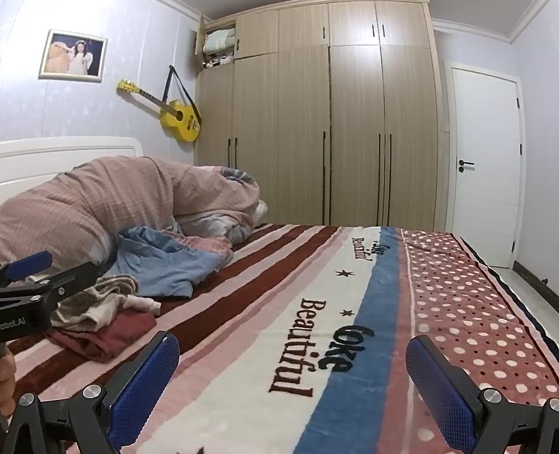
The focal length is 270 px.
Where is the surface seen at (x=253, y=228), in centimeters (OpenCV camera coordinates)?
(-12.4, 0.8, 127.7)

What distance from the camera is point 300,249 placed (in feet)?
3.169

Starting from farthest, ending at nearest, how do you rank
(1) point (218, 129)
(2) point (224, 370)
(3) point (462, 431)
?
(1) point (218, 129) → (2) point (224, 370) → (3) point (462, 431)

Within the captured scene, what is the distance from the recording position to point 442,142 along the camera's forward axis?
5.618 ft

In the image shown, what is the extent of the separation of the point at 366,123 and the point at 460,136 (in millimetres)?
1067

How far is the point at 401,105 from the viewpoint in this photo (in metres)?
1.771

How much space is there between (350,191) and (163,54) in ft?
6.646

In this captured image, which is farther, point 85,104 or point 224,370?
point 85,104

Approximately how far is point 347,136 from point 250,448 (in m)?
2.064

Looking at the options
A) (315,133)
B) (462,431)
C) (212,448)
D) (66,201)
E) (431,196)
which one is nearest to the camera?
(462,431)

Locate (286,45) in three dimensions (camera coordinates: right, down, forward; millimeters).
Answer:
(46, -1591, 1991)

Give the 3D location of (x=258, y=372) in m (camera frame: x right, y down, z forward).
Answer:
(-0.031, 0.197, 0.331)

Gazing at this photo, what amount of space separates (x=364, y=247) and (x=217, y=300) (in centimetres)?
59.8

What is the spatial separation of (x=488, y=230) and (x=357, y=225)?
145.6 cm

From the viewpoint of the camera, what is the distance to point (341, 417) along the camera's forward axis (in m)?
0.238

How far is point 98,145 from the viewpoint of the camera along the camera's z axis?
56.35 inches

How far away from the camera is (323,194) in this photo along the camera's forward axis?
211.7 cm

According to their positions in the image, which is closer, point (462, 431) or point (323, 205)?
point (462, 431)

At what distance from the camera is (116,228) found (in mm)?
704

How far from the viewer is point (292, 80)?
80.06 inches

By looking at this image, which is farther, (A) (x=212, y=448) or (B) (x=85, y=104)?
(B) (x=85, y=104)

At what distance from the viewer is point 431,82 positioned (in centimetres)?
164.0

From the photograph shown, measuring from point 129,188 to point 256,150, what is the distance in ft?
5.362
